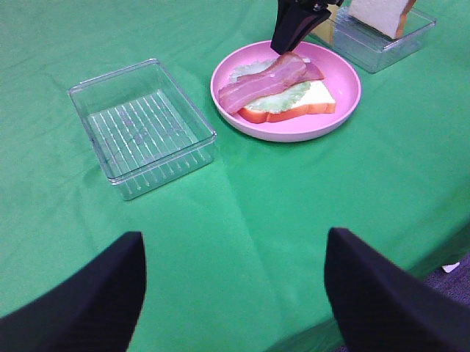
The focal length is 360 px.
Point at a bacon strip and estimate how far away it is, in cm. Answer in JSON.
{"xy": [289, 71], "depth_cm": 52.6}
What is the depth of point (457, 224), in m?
0.400
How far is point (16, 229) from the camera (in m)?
0.408
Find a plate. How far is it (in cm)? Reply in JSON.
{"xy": [341, 81], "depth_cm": 53.6}
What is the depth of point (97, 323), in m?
0.082
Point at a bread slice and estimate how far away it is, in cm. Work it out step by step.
Position in the image: (317, 100)
Edge pixels: (239, 110), (330, 95)
Apparent span = sqrt((330 - 239)**2 + (110 - 95)**2) = 92 px
Physical span ~ 12.9 cm
Depth = focal length * physical span / apparent span = 360 * 12.9 / 92 = 50.5 cm
